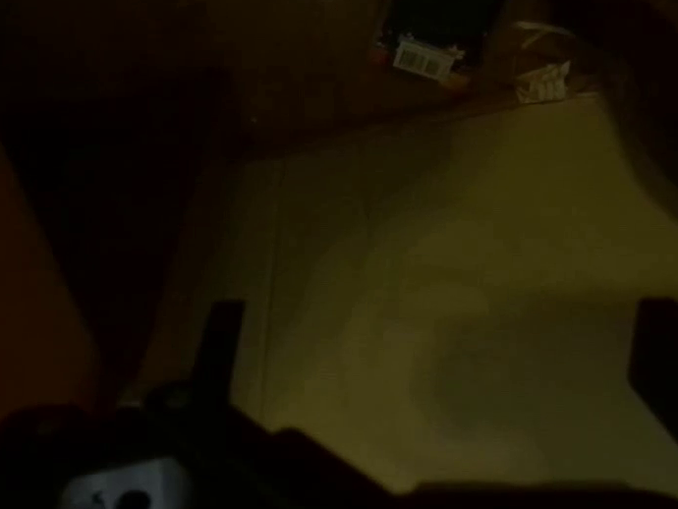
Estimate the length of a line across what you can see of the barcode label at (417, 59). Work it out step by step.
Physical size ≈ 6.0 cm
Opposite edges: (396, 52), (450, 70)
Size in pixels = √((450 − 396)² + (70 − 52)²) = 57 px
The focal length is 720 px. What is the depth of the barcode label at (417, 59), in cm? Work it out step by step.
Distance from the camera = focal length × physical size / size in pixels = 720 × 6.0 / 57 = 75.8 cm
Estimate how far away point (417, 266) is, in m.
0.570
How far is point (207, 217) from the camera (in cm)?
58.2
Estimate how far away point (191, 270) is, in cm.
50.5
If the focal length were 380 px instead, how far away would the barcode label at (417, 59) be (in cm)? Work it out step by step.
Distance from the camera = focal length × physical size / size in pixels = 380 × 6.0 / 57 = 40.0 cm
